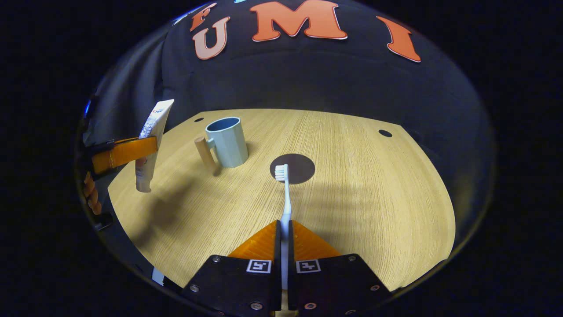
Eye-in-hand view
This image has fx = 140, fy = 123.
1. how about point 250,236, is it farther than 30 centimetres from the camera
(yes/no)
No
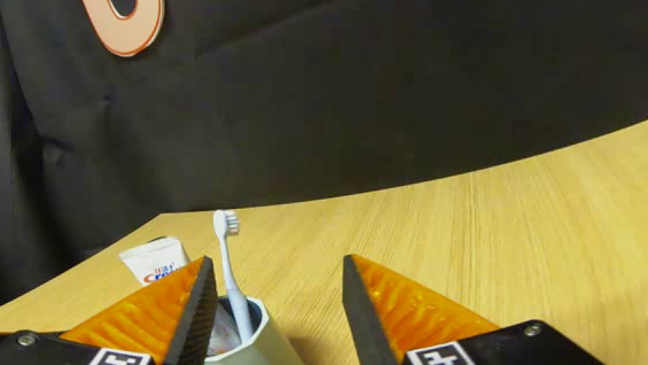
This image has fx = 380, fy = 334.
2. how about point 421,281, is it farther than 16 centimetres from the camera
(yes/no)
Yes
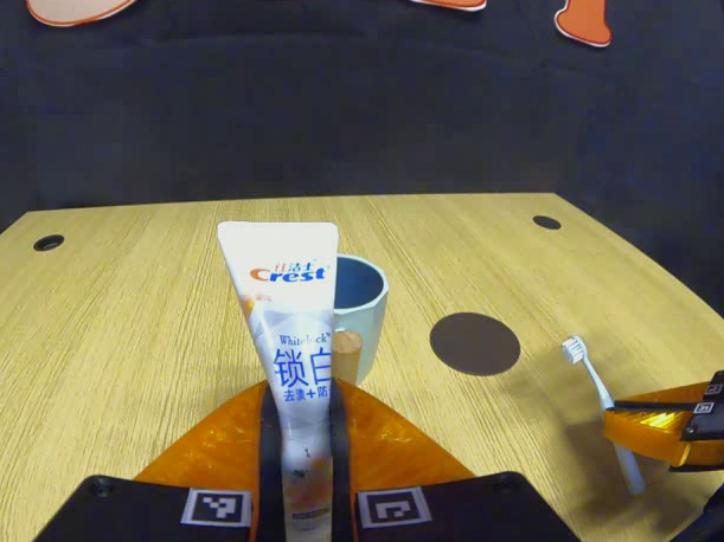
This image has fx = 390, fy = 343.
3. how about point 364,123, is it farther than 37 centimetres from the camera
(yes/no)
Yes
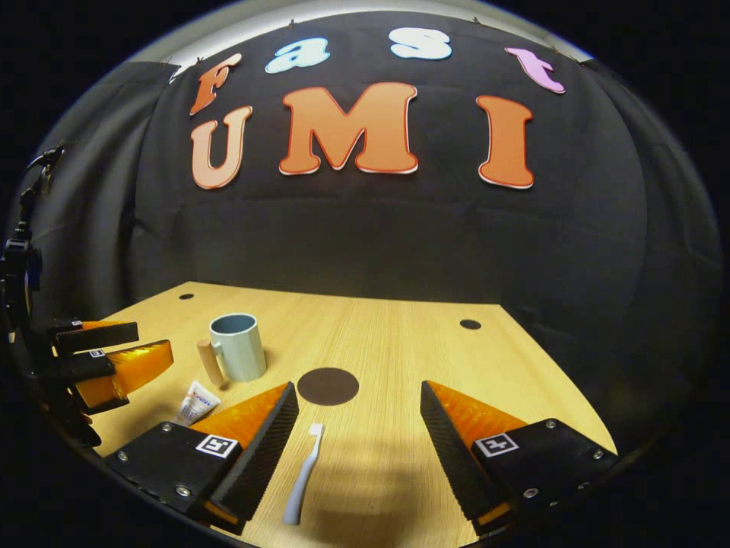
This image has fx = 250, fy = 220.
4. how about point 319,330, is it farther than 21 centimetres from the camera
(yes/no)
Yes
